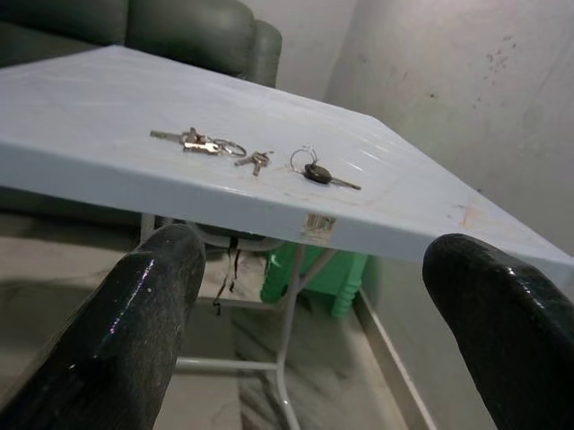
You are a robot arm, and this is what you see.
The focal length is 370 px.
Q: Between the spot at pixel (492, 63) and the spot at pixel (164, 135), what's closest to the camera?
A: The spot at pixel (164, 135)
Q: Between the spot at pixel (223, 166) and the spot at pixel (176, 253), what's closest to the camera?
A: The spot at pixel (176, 253)
Q: Between the spot at pixel (311, 201) and the spot at pixel (130, 205), what's closest to the camera?
A: The spot at pixel (130, 205)
Q: What depth does the camera see the spot at pixel (166, 159) at?
A: 355 millimetres
Q: How far off is the spot at pixel (492, 63) from the spot at pixel (176, 253)?
A: 1141 millimetres
Q: Give the 3D distance separating the spot at pixel (223, 166) and the spot at pixel (311, 201).
A: 100 millimetres
